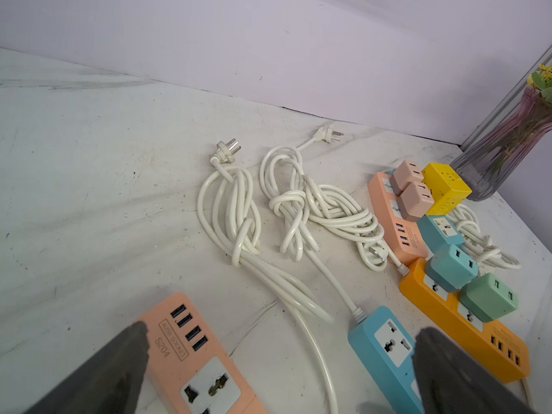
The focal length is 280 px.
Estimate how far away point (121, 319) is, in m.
0.24
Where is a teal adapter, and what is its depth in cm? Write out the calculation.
Pixel: (451, 267)
Edge pixels: (438, 284), (466, 254)
Apparent span = √((466 − 438)² + (284 − 254)²) = 41 px
Physical span ≈ 5.1 cm
Distance from the camera = focal length × physical span ÷ apparent span = 280 × 5.1 ÷ 41 = 34.8 cm
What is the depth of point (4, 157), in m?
0.30
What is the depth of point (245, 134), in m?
0.48
